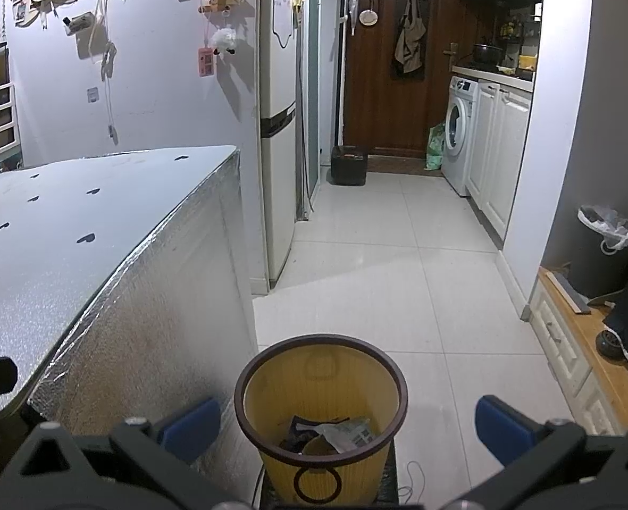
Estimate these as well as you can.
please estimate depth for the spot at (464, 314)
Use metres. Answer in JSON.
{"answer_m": 1.491}
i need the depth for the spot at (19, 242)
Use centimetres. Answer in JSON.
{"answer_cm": 45.6}
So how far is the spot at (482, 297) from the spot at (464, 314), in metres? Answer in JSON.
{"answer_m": 0.163}
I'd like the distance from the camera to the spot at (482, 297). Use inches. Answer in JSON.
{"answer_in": 62.5}
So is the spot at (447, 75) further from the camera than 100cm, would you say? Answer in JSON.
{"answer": true}
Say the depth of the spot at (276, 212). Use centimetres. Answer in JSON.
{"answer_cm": 158.8}
